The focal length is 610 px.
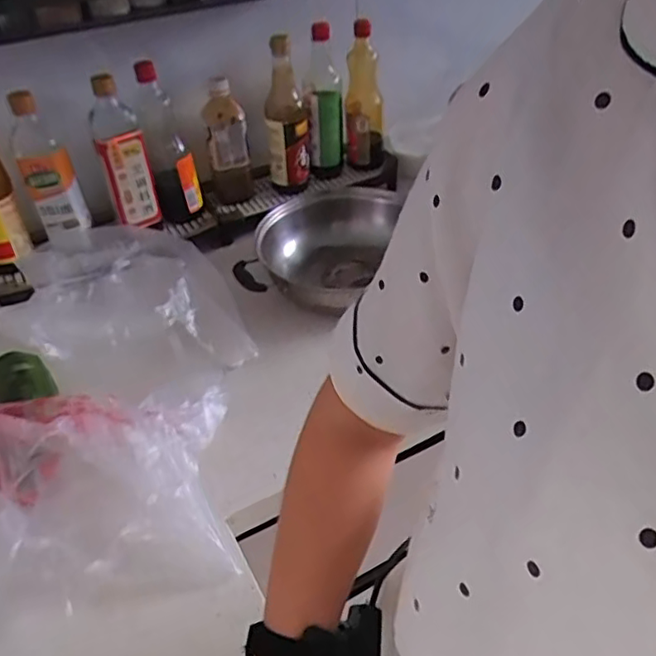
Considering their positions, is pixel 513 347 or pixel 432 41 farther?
pixel 432 41

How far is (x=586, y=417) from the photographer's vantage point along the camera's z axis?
199 millimetres

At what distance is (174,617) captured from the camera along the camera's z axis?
0.552m

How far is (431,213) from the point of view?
27.4 centimetres

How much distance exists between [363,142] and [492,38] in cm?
47.2

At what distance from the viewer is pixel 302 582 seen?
397mm

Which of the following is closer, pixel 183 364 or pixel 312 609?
pixel 312 609

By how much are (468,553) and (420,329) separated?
117 millimetres

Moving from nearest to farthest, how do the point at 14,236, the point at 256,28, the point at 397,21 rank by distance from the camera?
the point at 14,236
the point at 256,28
the point at 397,21

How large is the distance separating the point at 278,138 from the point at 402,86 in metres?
0.317

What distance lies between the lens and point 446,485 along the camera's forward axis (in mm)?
262

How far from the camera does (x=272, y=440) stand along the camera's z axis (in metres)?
0.706

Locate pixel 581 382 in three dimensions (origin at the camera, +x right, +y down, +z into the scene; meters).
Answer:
(0.085, 0.018, 0.203)

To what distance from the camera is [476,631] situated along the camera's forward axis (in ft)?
0.787

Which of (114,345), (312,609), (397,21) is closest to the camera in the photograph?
(312,609)

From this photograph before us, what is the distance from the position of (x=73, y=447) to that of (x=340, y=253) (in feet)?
1.595

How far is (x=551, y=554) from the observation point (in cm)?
20.1

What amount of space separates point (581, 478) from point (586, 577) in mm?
31

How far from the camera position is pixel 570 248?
0.693 ft

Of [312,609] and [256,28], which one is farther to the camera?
[256,28]

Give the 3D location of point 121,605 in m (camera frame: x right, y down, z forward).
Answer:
(-0.188, 0.252, 0.553)

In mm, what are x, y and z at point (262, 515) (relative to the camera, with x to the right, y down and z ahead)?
(-71, 203, 656)

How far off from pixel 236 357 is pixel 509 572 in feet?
1.897
